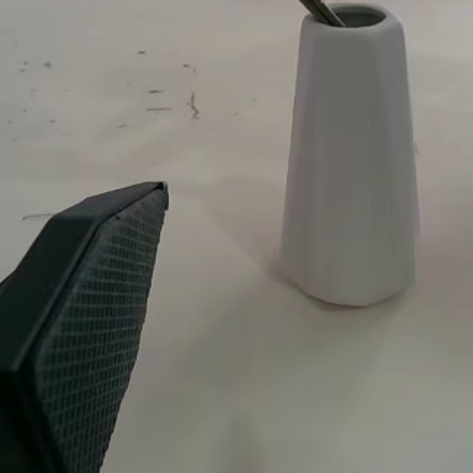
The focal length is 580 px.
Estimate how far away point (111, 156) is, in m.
0.414
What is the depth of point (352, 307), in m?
0.286
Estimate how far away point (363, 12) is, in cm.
24.6
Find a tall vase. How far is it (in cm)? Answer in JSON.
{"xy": [351, 198], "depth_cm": 26.1}
